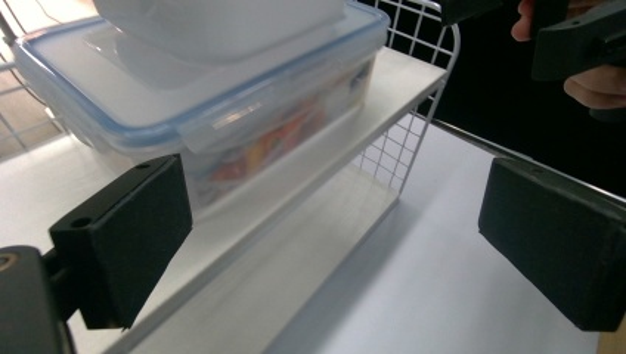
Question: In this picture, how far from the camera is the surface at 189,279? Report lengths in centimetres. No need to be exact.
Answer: about 15 centimetres

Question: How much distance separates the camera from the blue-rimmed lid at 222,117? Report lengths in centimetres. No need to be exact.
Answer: about 14 centimetres

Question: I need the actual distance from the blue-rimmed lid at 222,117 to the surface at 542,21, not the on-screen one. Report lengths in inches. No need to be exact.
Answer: about 8 inches

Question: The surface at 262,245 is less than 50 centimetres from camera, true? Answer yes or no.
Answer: yes

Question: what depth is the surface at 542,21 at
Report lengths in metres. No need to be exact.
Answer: about 0.20 metres

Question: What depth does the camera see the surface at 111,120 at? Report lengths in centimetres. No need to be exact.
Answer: about 13 centimetres

